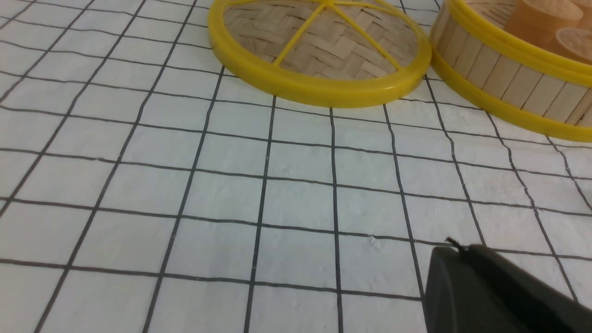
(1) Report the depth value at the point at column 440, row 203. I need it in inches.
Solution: Looking through the camera, the point at column 440, row 203 is about 11.1 in away.
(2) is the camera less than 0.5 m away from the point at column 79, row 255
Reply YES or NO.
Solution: YES.
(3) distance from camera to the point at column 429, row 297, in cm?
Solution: The range from the camera to the point at column 429, row 297 is 11.6 cm.
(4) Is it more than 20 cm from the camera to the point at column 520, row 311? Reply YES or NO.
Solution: NO.
